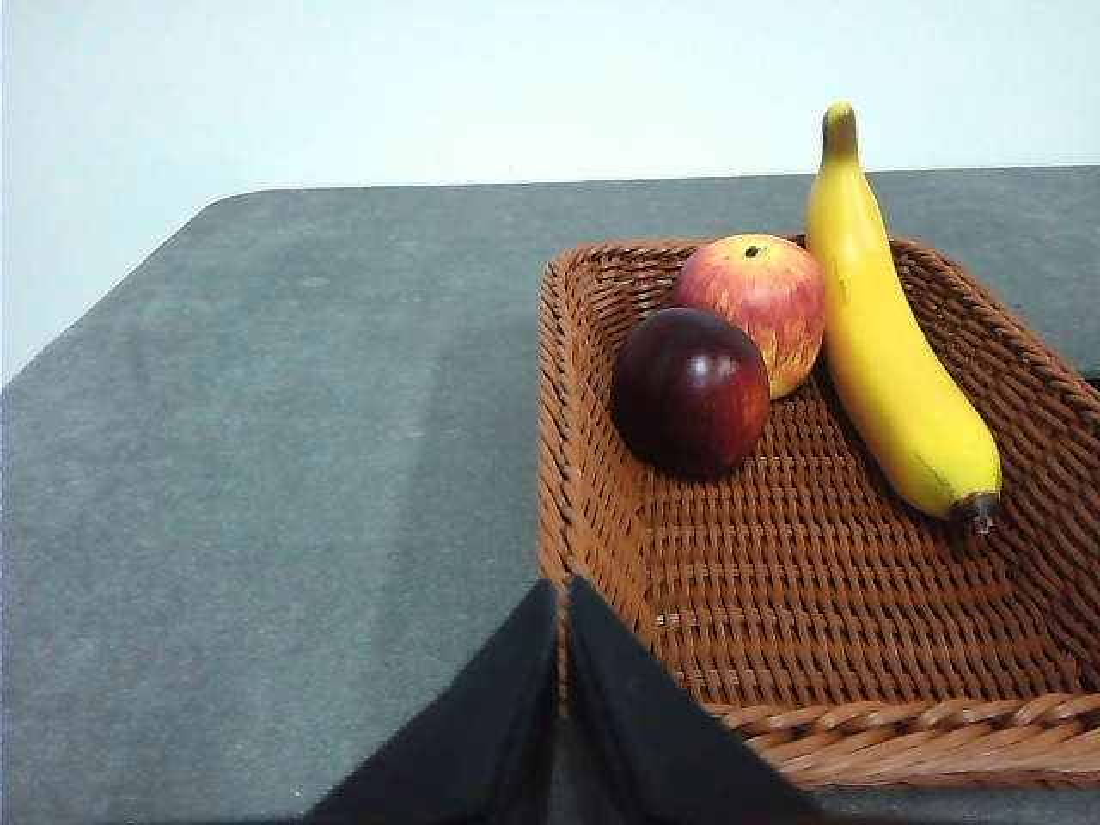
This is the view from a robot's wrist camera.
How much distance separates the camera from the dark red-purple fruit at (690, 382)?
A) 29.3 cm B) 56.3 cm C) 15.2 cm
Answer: A) 29.3 cm
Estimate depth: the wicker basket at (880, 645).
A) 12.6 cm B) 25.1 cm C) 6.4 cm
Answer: B) 25.1 cm
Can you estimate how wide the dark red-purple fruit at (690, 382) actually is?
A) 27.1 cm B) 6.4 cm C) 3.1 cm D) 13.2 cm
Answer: B) 6.4 cm
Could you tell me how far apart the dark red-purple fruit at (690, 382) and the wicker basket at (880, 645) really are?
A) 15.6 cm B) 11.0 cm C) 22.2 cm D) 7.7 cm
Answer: B) 11.0 cm
